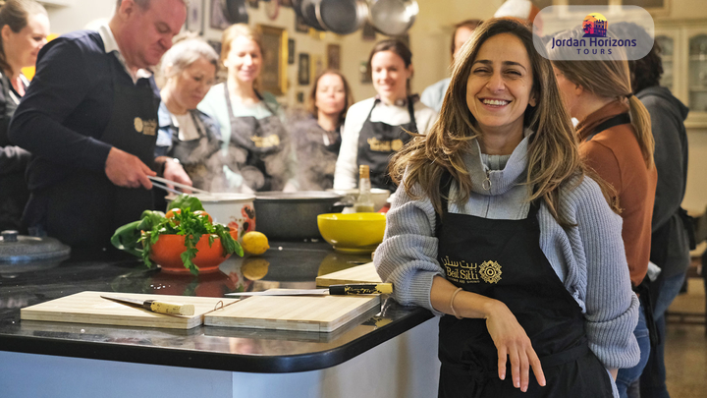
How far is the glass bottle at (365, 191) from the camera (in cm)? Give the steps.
Edge pixels: (364, 164), (364, 212)
True size parallel to the image plane ~ 15.6 cm
Apparent size = 212 - 164 = 48 px
Focal length ~ 650 px
Distance = focal length * true size / apparent size = 650 * 15.6 / 48 = 211.2 cm
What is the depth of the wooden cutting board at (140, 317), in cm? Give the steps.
Edge pixels: (21, 318), (237, 299)
True size parallel to the image plane ~ 37.3 cm
Apparent size = sqrt((237 - 21)**2 + (318 - 299)**2) = 217 px
Distance = focal length * true size / apparent size = 650 * 37.3 / 217 = 111.7 cm
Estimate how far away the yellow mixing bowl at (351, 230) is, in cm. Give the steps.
Edge pixels: (317, 226), (386, 224)
True size parallel to the image plane ~ 19.8 cm
Apparent size = sqrt((386 - 317)**2 + (226 - 224)**2) = 69 px
Distance = focal length * true size / apparent size = 650 * 19.8 / 69 = 186.5 cm
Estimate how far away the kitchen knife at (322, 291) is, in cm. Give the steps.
Edge pixels: (226, 293), (392, 291)
True size parallel to the image plane ~ 32.8 cm
Apparent size = sqrt((392 - 226)**2 + (293 - 291)**2) = 166 px
Distance = focal length * true size / apparent size = 650 * 32.8 / 166 = 128.4 cm
